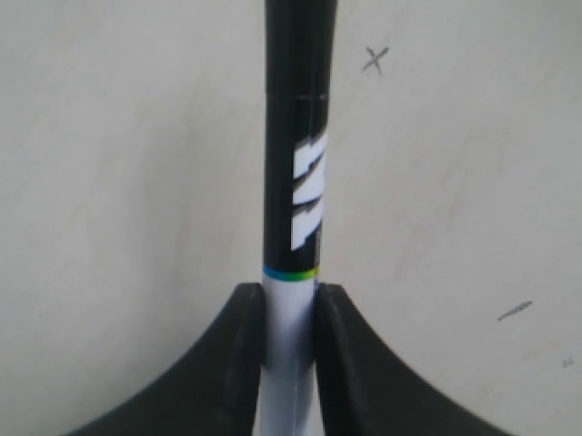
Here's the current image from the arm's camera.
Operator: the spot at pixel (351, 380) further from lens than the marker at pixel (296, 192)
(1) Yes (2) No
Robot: 2
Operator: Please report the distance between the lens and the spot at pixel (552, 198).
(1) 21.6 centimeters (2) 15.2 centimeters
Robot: 2
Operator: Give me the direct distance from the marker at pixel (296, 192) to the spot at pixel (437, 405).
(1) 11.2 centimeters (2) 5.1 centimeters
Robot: 2
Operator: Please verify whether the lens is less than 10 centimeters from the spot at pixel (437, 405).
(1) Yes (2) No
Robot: 1
